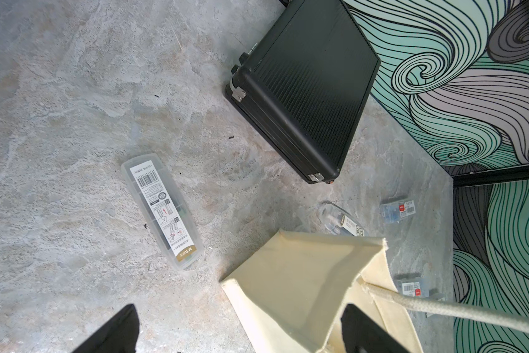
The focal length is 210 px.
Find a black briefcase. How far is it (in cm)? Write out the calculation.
Position in the image: (298, 88)
Edge pixels: (266, 34), (357, 124)
Apparent size = √((357 - 266)² + (124 - 34)²) = 128 px
Actual size ≈ 20.4 cm
Distance from the camera = focal length · actual size / apparent size = 210 · 20.4 / 128 = 33.5 cm
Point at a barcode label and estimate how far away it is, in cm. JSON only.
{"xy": [150, 178], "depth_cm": 23.8}
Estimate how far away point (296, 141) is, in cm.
30.4
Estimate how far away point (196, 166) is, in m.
0.286
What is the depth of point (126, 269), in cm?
23.4
